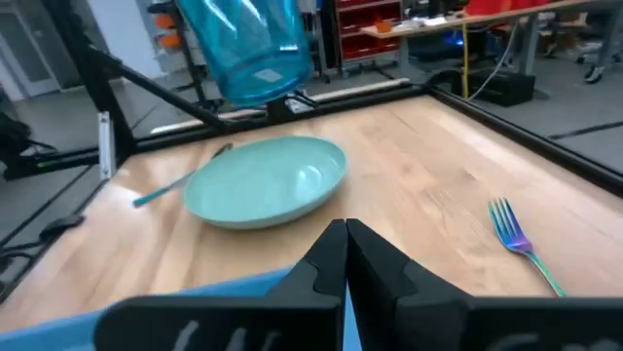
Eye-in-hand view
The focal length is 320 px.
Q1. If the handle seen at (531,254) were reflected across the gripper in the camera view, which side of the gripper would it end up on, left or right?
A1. left

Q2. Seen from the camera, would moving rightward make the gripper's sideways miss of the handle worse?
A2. no

